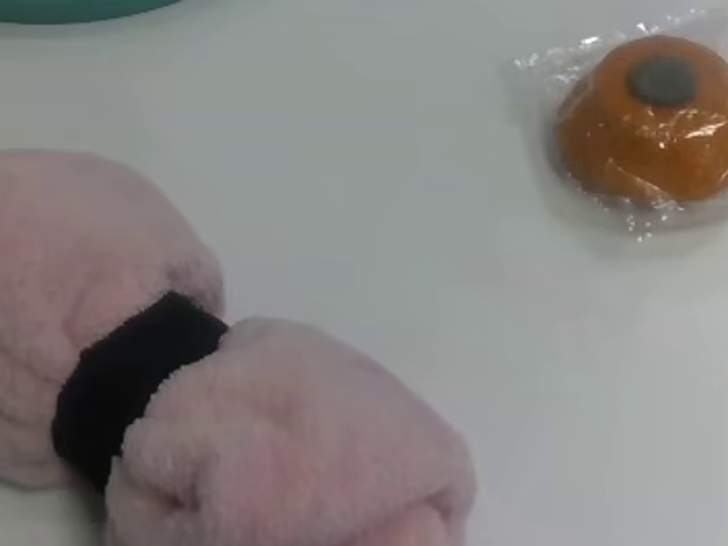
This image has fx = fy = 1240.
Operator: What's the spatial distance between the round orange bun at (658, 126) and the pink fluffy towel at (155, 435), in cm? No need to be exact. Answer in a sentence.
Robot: The distance of the round orange bun at (658, 126) from the pink fluffy towel at (155, 435) is about 21 cm.
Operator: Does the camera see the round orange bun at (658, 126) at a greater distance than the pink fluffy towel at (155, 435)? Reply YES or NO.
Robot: YES
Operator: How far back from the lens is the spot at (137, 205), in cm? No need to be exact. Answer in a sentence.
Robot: Looking through the camera, the spot at (137, 205) is about 37 cm away.
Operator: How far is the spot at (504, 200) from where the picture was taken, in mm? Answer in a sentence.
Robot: The range from the camera to the spot at (504, 200) is 445 mm.
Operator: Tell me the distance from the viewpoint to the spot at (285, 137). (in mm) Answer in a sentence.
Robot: The spot at (285, 137) appears at a camera distance of 465 mm.
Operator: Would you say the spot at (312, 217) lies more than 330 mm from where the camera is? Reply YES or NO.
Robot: YES
